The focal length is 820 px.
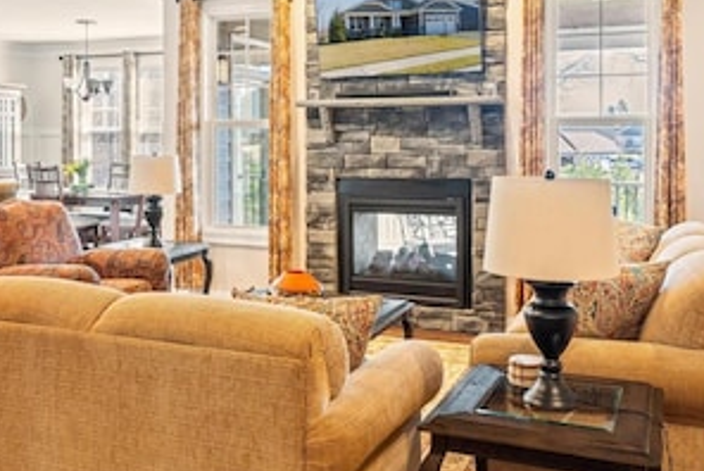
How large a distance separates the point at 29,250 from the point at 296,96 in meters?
2.23

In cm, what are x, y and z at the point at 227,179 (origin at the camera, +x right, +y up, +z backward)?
(-102, 46, -668)

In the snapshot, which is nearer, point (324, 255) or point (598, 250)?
point (598, 250)

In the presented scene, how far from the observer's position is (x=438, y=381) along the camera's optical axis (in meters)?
2.81

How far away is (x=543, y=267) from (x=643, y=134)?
3668mm

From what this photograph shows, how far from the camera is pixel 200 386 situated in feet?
7.10

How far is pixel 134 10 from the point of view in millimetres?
8382

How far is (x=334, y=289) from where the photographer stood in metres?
6.26

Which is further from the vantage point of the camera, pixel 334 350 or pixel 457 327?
pixel 457 327

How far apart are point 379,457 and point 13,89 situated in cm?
966

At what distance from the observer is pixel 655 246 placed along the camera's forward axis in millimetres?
4477

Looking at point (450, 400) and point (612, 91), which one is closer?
point (450, 400)

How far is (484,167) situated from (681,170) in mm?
1271

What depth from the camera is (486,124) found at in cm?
574

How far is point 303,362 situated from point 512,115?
3.97 meters

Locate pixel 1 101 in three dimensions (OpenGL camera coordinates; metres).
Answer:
(-4.56, 1.75, -10.44)

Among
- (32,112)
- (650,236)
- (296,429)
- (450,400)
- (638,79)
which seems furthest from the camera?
(32,112)

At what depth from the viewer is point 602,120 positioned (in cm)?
566

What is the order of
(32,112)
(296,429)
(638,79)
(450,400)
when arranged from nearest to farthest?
(296,429)
(450,400)
(638,79)
(32,112)

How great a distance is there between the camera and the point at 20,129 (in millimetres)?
10908

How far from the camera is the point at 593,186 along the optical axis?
2358 mm

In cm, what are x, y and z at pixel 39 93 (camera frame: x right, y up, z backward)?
(-436, 197, -1120)

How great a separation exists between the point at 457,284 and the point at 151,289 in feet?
7.07
